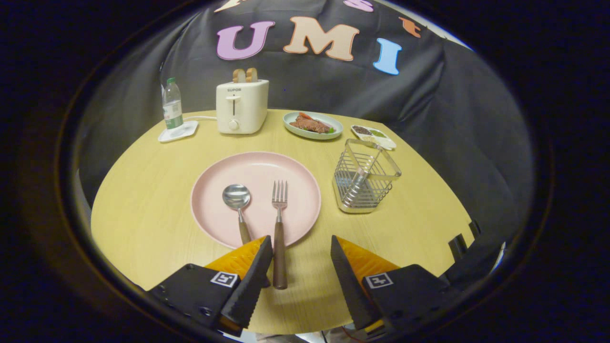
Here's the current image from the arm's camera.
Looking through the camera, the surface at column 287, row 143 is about 40.0 centimetres away.
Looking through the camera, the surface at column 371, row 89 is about 66.4 centimetres away.
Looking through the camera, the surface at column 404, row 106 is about 71.9 centimetres away.
